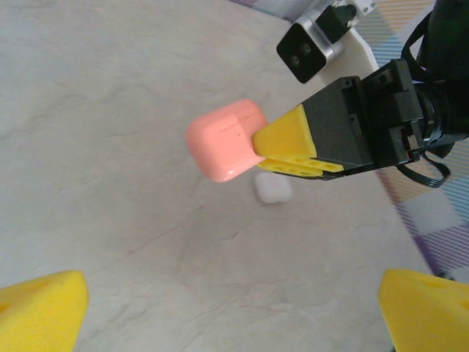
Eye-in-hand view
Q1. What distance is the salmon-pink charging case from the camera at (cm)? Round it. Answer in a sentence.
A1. The depth is 18 cm.

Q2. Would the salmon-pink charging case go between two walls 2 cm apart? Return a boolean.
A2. false

